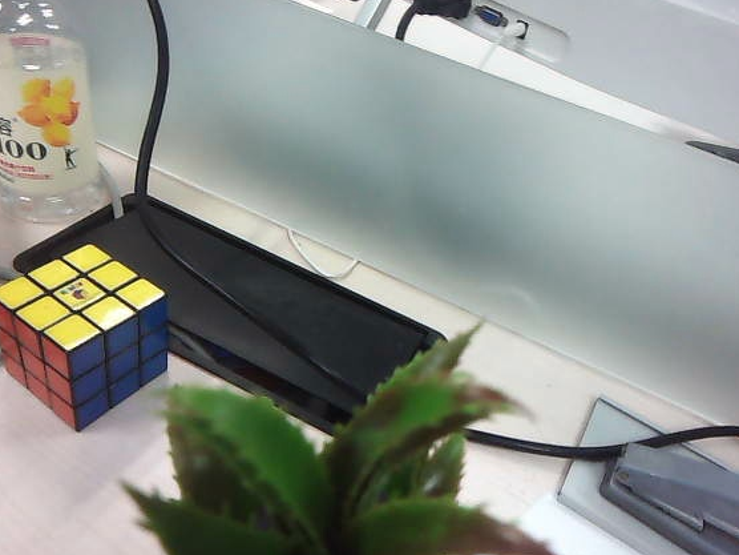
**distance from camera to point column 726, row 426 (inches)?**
14.8

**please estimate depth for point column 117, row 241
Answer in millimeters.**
420

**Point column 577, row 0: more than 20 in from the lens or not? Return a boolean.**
False

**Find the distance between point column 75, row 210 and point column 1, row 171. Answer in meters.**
0.050

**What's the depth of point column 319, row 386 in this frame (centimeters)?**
35.1

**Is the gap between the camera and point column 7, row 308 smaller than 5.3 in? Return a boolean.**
False

